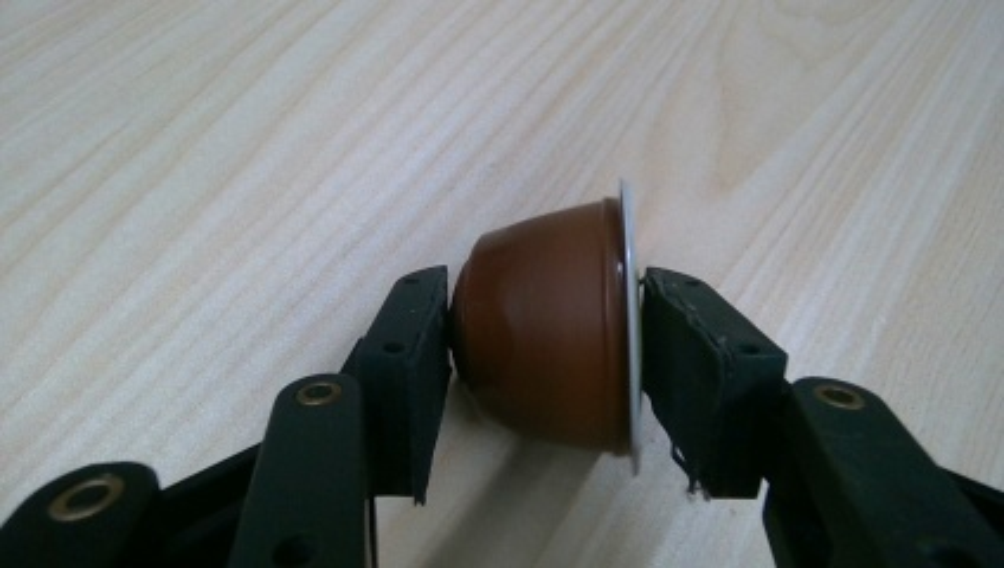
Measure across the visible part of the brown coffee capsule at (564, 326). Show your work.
Real span ≈ 3.1 cm
Edges: (455, 326), (638, 326)
Span in pixels = 638 − 455 = 183 px
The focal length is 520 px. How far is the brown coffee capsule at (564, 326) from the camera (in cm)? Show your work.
Depth = focal length × real span / span in pixels = 520 × 3.1 / 183 = 8.8 cm
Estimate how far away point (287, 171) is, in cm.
13.4
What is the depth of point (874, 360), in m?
0.13
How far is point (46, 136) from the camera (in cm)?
13.4
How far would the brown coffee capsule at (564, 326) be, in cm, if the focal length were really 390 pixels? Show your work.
Depth = focal length × real span / span in pixels = 390 × 3.1 / 183 = 6.6 cm
